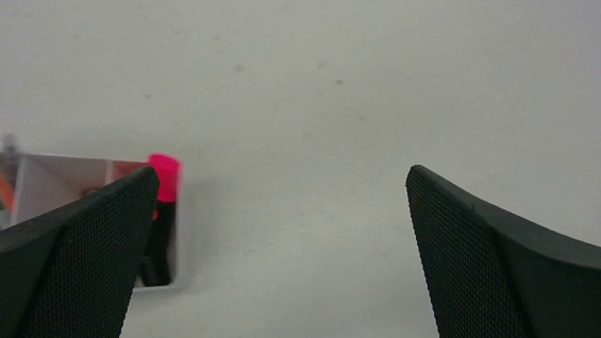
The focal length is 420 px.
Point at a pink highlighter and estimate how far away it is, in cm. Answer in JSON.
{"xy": [155, 272], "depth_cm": 31.3}
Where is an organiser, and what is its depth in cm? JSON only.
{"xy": [51, 182], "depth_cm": 31.2}
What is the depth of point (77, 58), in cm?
43.5
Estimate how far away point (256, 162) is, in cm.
40.7
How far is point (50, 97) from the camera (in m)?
0.417
